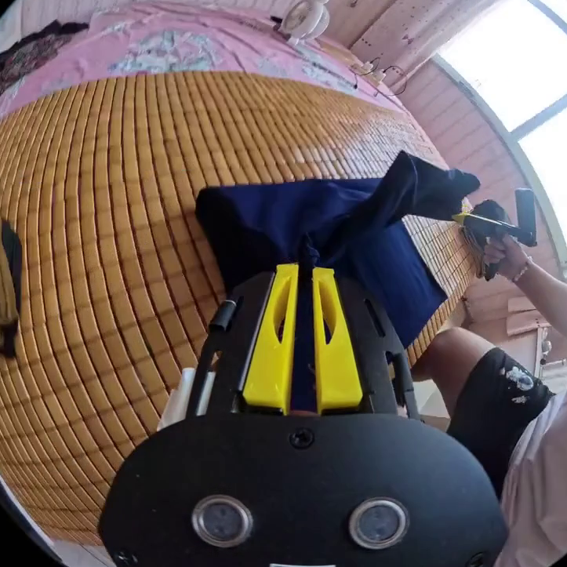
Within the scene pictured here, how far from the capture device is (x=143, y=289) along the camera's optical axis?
256 mm

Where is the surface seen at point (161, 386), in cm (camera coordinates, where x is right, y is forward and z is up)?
(-15.0, 23.6, -12.6)

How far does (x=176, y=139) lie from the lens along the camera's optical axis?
0.331 m

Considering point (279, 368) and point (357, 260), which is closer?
point (279, 368)

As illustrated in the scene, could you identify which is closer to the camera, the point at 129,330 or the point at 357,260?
the point at 129,330

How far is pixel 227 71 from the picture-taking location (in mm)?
443

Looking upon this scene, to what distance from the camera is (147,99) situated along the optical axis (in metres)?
0.326

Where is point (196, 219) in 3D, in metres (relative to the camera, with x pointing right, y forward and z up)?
(-0.134, 0.314, 0.093)

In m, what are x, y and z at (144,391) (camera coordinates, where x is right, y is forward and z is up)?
(-0.171, 0.225, -0.132)

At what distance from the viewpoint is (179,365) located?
9.98 inches

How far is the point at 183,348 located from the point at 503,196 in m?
2.045

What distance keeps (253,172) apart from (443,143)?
1.836m

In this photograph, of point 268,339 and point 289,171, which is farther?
point 289,171

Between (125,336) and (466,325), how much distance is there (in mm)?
2301

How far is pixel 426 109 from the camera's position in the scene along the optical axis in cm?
120.3

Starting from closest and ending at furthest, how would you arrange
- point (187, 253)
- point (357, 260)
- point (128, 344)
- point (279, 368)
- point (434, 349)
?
1. point (279, 368)
2. point (128, 344)
3. point (187, 253)
4. point (357, 260)
5. point (434, 349)

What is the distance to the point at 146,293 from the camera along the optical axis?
25.7cm

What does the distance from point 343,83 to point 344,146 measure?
22.14 inches

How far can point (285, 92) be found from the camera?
1.666ft

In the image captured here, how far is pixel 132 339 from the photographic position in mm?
235

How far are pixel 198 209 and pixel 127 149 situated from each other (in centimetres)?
18.7

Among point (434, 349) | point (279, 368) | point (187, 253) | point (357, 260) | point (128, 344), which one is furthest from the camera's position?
point (434, 349)

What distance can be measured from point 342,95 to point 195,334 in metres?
0.960
